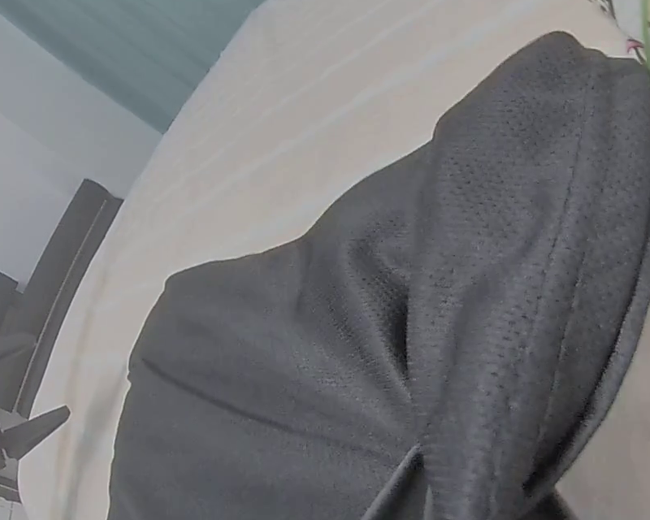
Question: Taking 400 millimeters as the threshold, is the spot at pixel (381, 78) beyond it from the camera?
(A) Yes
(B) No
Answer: B

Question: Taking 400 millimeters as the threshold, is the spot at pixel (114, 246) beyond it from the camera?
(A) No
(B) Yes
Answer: B

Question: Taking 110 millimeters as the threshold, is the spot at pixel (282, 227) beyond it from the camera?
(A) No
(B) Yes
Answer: B

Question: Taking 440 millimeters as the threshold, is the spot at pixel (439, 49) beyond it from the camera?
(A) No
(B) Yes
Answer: A

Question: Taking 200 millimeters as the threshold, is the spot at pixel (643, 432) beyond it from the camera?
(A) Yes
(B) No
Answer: B

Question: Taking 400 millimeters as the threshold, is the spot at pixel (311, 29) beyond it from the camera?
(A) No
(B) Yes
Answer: B

